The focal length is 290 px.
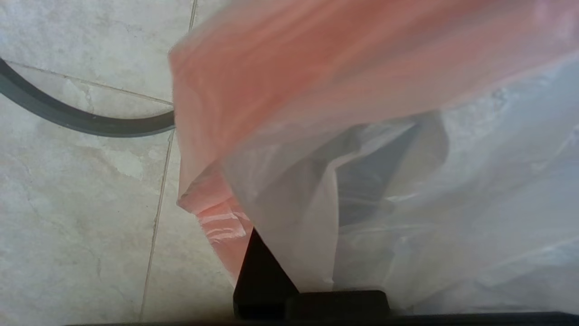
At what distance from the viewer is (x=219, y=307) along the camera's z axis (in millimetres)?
463

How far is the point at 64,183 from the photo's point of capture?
0.356 metres

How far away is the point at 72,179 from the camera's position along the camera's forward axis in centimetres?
35.7

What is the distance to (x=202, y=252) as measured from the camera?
16.56 inches
